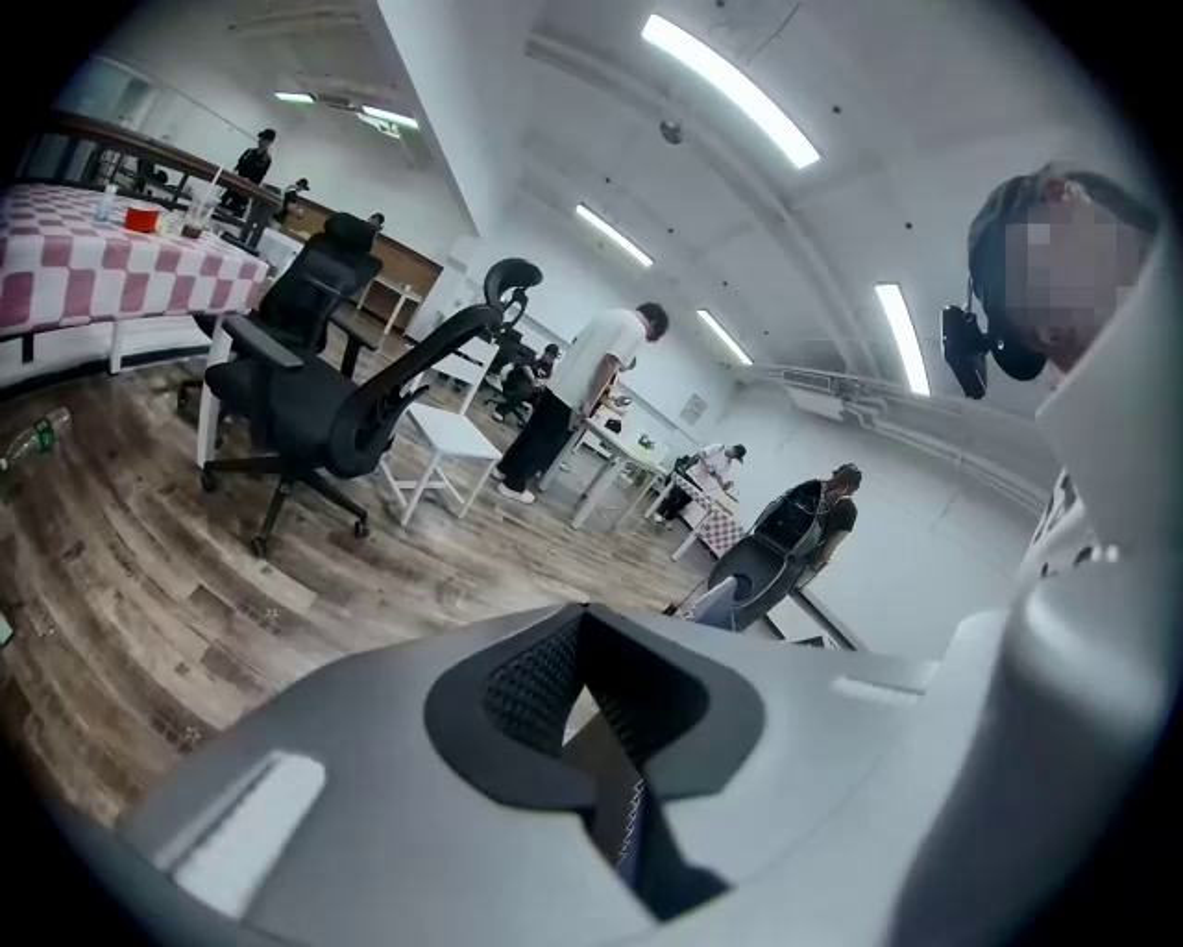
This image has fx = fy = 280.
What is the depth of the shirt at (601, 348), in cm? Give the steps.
Real size ≈ 72.8 cm
Endpoints: (555, 395), (635, 315)
Apparent size = √((635 - 555)² + (395 - 315)²) = 113 px
Depth = focal length · real size / apparent size = 280 · 72.8 / 113 = 180.4 cm
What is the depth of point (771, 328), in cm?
349.6
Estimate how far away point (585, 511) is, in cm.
216.0
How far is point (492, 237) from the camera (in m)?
3.77
